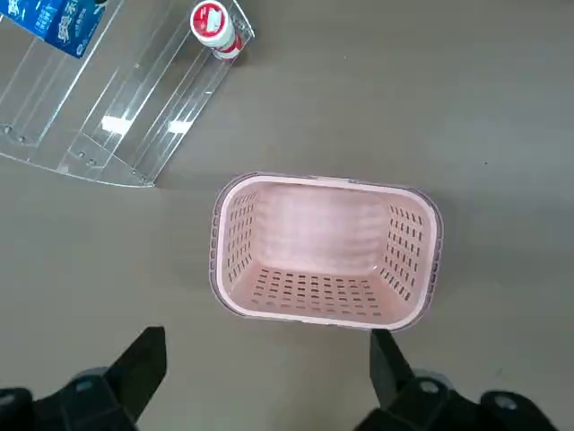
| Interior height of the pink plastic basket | 17.1 centimetres |
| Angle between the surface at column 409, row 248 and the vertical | 5 deg |
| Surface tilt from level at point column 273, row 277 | 83 deg |
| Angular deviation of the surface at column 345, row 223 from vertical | 89 deg |
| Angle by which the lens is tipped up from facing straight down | 9 deg |
